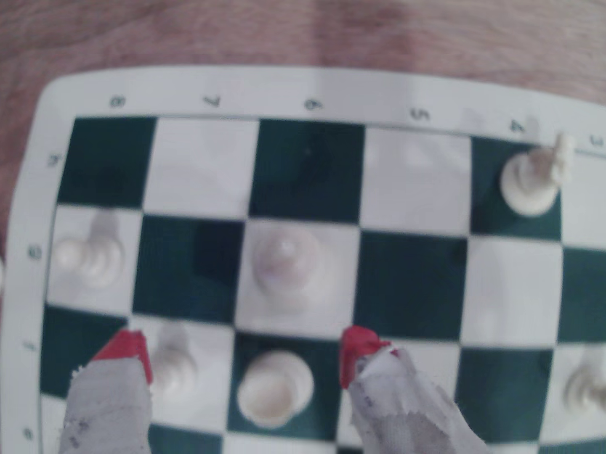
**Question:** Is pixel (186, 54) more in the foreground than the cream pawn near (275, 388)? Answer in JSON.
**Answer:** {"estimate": false}

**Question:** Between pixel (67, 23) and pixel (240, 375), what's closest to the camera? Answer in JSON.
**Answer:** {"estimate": "pixel (240, 375)"}

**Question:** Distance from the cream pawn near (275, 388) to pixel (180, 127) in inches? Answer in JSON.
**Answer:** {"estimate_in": 3.9}

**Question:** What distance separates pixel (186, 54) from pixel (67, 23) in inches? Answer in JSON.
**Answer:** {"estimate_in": 2.6}

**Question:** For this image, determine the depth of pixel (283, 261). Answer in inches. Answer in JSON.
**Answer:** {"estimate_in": 6.6}

